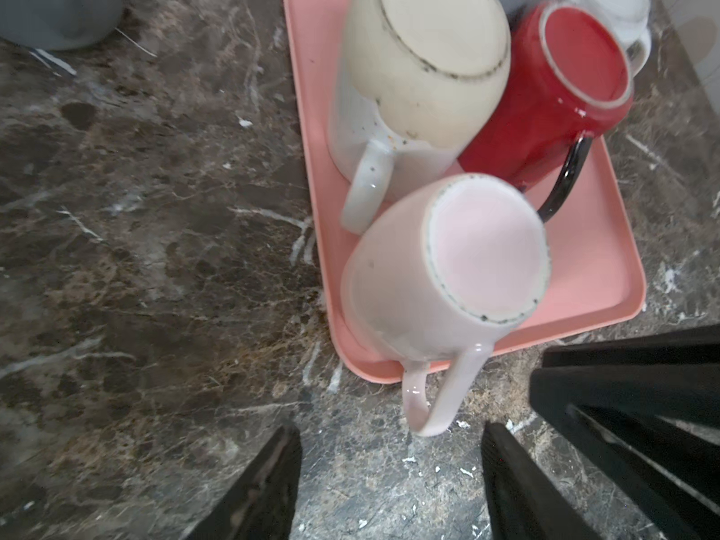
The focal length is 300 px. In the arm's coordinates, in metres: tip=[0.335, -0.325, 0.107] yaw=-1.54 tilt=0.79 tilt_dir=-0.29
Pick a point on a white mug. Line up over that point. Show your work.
White mug: pixel (447, 271)
Where the gripper would land: (341, 404)
Offset right in the image: about 0.017 m
Offset up in the image: about 0.051 m
Image right, in the arm's axes = (cos(yaw), sin(yaw)) = (cos(-1.54), sin(-1.54)) = (0.031, -1.000)
Image up, in the arm's axes = (-sin(yaw), cos(yaw)) = (1.000, 0.031)
Move = offset right * image right + offset up * image up = 0.017 * (0.031, -1.000) + 0.051 * (1.000, 0.031) = (0.052, -0.015) m
Target = tip + move = (0.335, -0.325) + (0.052, -0.015) = (0.387, -0.340) m
Distance to move = sqrt(0.052^2 + (-0.015)^2) = 0.054 m
Lined up to begin with (within 0.02 m)? 0.054 >= 0.02, so no
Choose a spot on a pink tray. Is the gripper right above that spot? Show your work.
Pink tray: pixel (597, 287)
Where the gripper would land: (341, 404)
Offset right in the image: about 0.213 m
Offset up in the image: about 0.077 m
Image right, in the arm's axes = (cos(yaw), sin(yaw)) = (cos(-1.54), sin(-1.54)) = (0.031, -1.000)
Image up, in the arm's axes = (-sin(yaw), cos(yaw)) = (1.000, 0.031)
Move = offset right * image right + offset up * image up = 0.213 * (0.031, -1.000) + 0.077 * (1.000, 0.031) = (0.084, -0.211) m
Target = tip + move = (0.335, -0.325) + (0.084, -0.211) = (0.419, -0.536) m
Distance to move = sqrt(0.084^2 + (-0.211)^2) = 0.227 m
Lined up (within 0.02 m)? 0.227 >= 0.02, so no
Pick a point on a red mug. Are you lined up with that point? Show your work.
Red mug: pixel (567, 94)
Where the gripper would land: (341, 404)
Offset right in the image: about 0.103 m
Offset up in the image: about 0.154 m
Image right, in the arm's axes = (cos(yaw), sin(yaw)) = (cos(-1.54), sin(-1.54)) = (0.031, -1.000)
Image up, in the arm's axes = (-sin(yaw), cos(yaw)) = (1.000, 0.031)
Move = offset right * image right + offset up * image up = 0.103 * (0.031, -1.000) + 0.154 * (1.000, 0.031) = (0.157, -0.098) m
Target = tip + move = (0.335, -0.325) + (0.157, -0.098) = (0.492, -0.423) m
Distance to move = sqrt(0.157^2 + (-0.098)^2) = 0.185 m
Lined up (within 0.02 m)? 0.185 >= 0.02, so no
